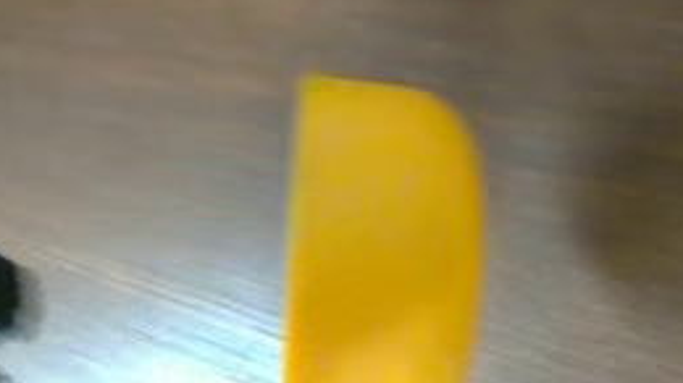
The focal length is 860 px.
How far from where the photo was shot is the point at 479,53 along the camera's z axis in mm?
209

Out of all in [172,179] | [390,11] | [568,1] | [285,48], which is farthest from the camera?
[172,179]

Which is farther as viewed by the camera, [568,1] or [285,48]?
[285,48]

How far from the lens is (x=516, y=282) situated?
196mm

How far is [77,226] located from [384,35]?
14.8 cm

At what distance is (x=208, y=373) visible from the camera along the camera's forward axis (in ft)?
0.850

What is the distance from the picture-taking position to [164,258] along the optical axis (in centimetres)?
27.8

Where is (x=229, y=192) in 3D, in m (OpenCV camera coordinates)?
(-0.034, 0.001, 0.261)

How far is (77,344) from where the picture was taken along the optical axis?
12.02 inches

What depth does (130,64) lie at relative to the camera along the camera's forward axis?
0.300 meters

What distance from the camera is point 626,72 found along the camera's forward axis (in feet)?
0.608

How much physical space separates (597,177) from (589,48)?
29 mm

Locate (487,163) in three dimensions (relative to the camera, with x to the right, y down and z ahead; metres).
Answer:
(0.034, -0.006, 0.204)

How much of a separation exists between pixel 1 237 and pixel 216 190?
0.436 ft

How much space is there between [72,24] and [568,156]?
21.4 cm

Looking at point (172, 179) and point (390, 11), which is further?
point (172, 179)

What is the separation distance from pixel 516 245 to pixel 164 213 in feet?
0.423

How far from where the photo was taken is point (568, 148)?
0.629 ft

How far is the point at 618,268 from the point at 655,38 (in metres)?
0.049

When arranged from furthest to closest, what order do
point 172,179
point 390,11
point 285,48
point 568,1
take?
point 172,179
point 285,48
point 390,11
point 568,1

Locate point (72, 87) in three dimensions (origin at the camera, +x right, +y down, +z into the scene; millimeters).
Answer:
(-102, -39, 323)

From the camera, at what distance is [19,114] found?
34.7cm
